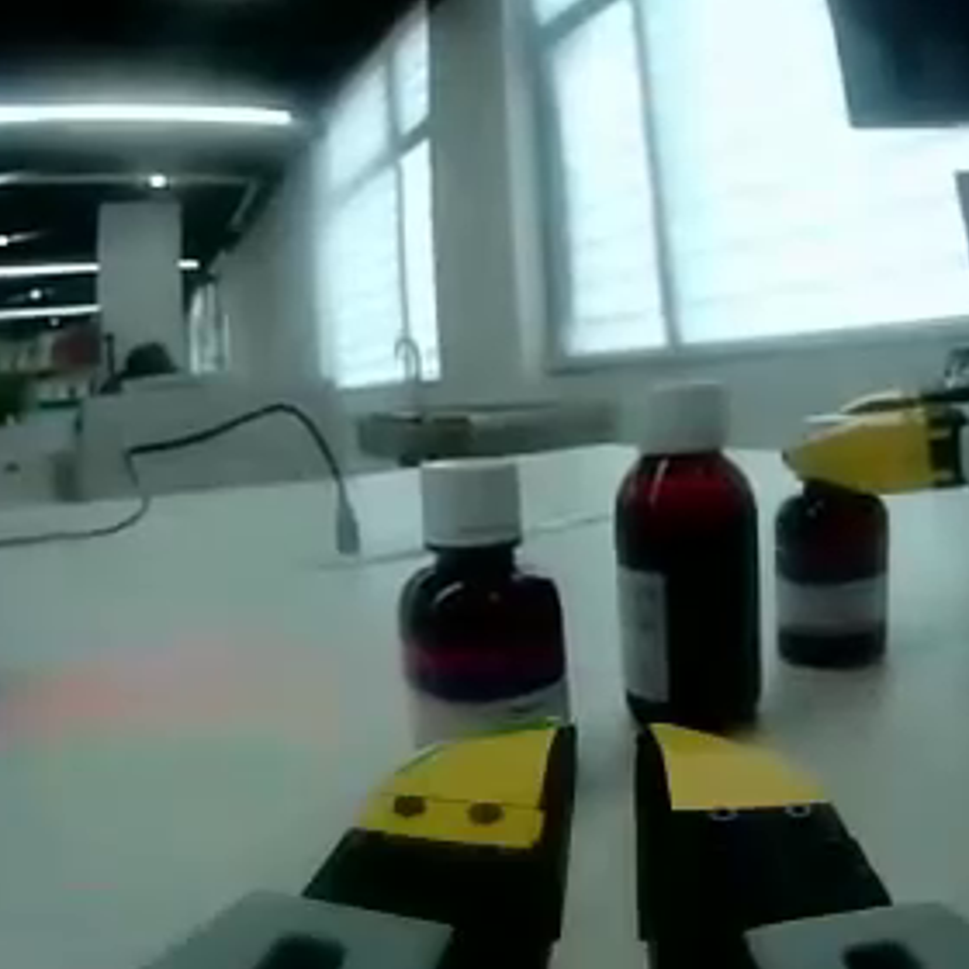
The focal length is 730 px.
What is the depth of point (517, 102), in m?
2.334
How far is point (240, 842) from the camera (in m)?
0.172
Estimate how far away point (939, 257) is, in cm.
132.1
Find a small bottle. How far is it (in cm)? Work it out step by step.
Pixel: (686, 524)
Opposite edges: (621, 559), (756, 555)
Size in the image = √((756 − 621)² + (559 − 555)²) = 135 px
Physical size ≈ 4.3 cm
Depth = focal length × physical size ÷ size in the image = 730 × 4.3 ÷ 135 = 23.3 cm
